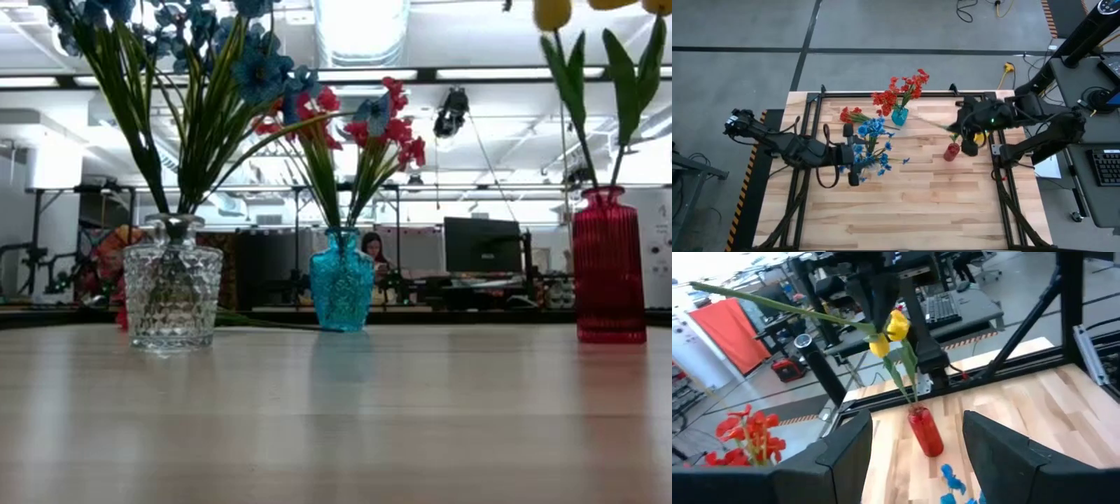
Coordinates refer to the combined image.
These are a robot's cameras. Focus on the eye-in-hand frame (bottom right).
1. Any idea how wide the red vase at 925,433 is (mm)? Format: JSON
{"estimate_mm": 50}
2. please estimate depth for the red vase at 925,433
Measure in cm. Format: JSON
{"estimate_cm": 49.5}
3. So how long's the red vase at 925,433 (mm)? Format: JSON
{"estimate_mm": 136}
